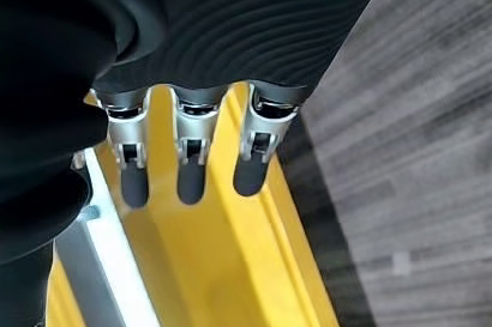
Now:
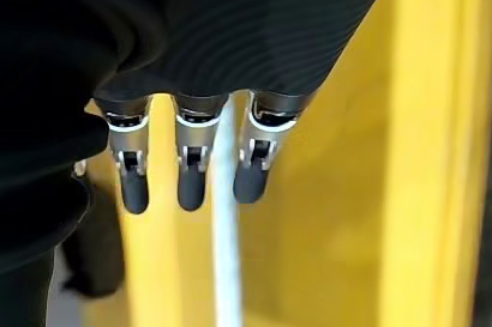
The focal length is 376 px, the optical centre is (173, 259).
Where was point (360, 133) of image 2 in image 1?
[230, 251]
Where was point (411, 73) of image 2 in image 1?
[246, 207]
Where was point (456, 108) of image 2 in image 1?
[284, 228]
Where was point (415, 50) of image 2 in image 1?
hidden
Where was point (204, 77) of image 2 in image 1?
on the gripper
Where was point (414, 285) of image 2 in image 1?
out of view
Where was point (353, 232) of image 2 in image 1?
out of view
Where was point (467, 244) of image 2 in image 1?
[333, 323]
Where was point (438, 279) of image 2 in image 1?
out of view
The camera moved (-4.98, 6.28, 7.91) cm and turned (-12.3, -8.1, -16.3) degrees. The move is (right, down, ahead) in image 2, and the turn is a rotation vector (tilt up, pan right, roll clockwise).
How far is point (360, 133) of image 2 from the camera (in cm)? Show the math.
Same point in image 1: (230, 251)
Lens distortion: small
With the camera's turn undone = (230, 251) rotated by (12.3, 8.1, 16.3) degrees = (299, 193)
Disparity in x = 299 - 360 = -61 px
Pixels from centre = 299 - 173 = 126 px
Depth = (focal length * move right - pixels from centre * move ahead) / disparity = (376 * (-4.98) - 126 * 7.91) / (-61) = (-1872.48 - 996.66) / (-61) = -2869.14 / (-61) = 47.0 cm
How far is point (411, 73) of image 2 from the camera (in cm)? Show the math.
Same point in image 1: (246, 207)
Lens distortion: small
With the camera's turn undone = (246, 207) rotated by (12.3, 8.1, 16.3) degrees = (333, 151)
Disparity in x = 333 - 411 = -78 px
Pixels from centre = 333 - 173 = 160 px
Depth = (focal length * move right - pixels from centre * move ahead) / disparity = (376 * (-4.98) - 160 * 7.91) / (-78) = (-1872.48 - 1265.6) / (-78) = -3138.08 / (-78) = 40.2 cm
